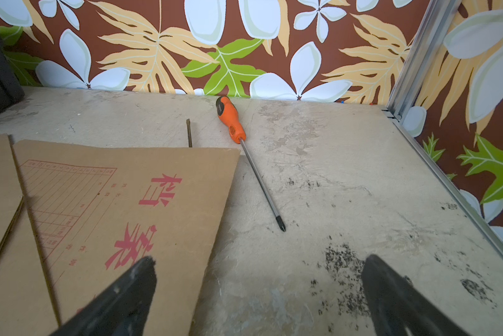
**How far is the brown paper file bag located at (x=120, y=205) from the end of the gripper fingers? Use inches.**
7.7 inches away.

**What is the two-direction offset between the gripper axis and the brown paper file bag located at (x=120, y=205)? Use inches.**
It's 5.8 inches to the left and 2.5 inches down.

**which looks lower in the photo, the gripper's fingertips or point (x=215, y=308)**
In the photo, point (x=215, y=308) appears lower than the gripper's fingertips.

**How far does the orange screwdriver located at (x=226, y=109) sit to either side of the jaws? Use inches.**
Probably 2.2 inches to the left.

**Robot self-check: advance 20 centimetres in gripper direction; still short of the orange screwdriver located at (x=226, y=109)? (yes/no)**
yes

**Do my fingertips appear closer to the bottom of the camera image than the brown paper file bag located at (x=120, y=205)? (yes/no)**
Yes.

